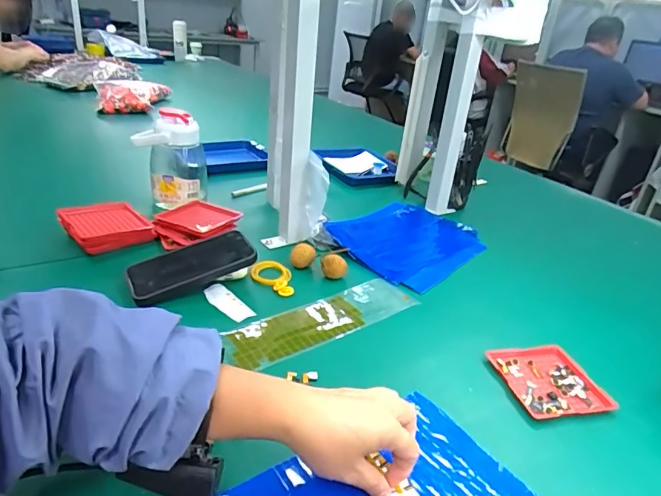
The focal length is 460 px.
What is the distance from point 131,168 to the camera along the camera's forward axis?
4.530 ft

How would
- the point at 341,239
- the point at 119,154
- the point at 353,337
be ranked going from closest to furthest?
the point at 353,337 < the point at 341,239 < the point at 119,154

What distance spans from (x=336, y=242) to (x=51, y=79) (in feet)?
4.467

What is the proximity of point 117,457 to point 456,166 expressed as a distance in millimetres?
732

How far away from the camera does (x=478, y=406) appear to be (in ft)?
1.511

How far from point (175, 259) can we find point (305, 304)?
0.597 feet

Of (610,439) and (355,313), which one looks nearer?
(610,439)

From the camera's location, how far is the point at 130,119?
4.128ft

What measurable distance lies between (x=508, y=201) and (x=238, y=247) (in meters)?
0.691

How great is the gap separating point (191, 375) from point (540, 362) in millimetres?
403

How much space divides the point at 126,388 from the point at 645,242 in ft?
3.251

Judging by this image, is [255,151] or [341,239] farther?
[255,151]

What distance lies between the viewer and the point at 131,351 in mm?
287

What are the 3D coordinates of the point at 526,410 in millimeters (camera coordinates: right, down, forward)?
(197, 163, 460)

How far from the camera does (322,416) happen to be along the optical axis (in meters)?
0.321

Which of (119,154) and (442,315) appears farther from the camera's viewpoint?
(119,154)

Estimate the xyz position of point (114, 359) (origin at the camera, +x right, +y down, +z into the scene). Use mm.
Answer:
(-132, 68, 281)

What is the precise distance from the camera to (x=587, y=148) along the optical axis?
2550 millimetres

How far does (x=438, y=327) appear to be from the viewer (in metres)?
0.579

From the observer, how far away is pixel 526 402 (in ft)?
1.534

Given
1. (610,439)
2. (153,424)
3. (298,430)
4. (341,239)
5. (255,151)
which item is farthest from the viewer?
(255,151)

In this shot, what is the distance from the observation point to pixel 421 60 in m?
0.877

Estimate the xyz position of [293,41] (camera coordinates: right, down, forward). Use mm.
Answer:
(-50, -277, 615)
